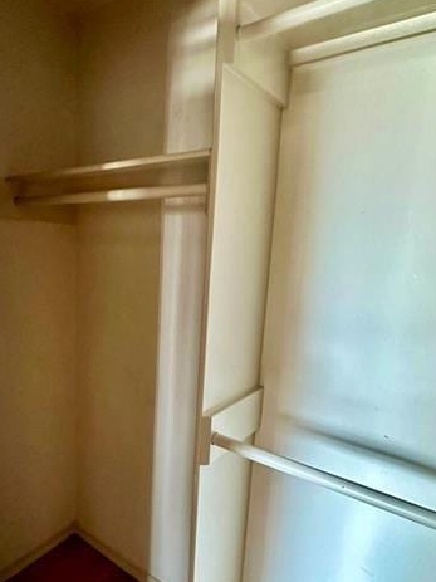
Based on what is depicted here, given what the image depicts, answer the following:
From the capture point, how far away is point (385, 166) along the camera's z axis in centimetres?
126

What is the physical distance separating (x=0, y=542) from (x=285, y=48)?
236cm

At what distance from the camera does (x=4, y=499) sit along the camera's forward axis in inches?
69.8

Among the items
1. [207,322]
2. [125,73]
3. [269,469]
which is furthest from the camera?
[125,73]

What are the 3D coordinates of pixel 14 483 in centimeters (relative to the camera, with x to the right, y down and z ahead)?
(-98, 93, 181)

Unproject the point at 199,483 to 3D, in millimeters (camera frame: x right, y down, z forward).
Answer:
(-63, 601, 1233)

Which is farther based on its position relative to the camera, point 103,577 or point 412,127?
point 103,577

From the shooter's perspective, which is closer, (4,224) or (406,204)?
(406,204)

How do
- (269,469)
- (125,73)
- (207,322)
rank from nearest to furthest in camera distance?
1. (207,322)
2. (269,469)
3. (125,73)

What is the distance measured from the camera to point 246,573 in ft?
5.20

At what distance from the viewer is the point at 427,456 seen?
1237 mm

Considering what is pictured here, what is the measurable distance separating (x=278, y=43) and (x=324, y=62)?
0.16 m

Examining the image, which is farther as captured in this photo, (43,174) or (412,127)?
(43,174)

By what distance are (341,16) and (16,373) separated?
5.88 feet

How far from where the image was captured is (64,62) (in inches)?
74.9

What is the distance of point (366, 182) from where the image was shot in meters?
1.29

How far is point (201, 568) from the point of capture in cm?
129

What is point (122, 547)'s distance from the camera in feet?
6.47

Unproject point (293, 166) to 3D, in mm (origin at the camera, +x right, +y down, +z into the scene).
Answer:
(239, -405, 1406)

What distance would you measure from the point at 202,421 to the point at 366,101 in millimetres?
1065

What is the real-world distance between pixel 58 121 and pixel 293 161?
117cm

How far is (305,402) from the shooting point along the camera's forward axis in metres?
1.42

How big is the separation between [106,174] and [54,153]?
1.38ft
